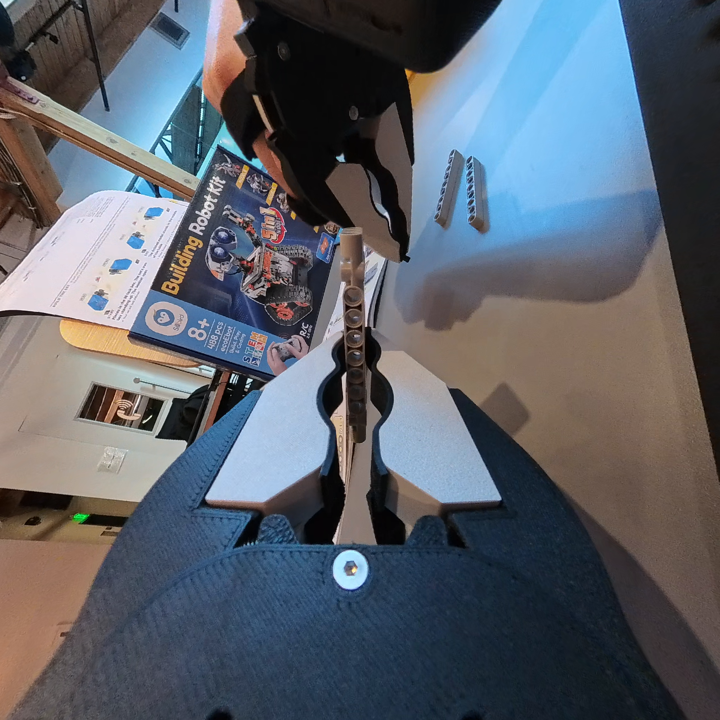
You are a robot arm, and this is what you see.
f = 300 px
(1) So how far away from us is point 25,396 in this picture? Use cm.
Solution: 339.2 centimeters
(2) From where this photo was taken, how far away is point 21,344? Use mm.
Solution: 3461 millimeters
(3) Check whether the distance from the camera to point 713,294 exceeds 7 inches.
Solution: No
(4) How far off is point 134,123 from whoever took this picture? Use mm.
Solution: 4063 millimeters
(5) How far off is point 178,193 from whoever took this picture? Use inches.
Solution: 115.3 inches
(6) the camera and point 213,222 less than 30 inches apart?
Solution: Yes
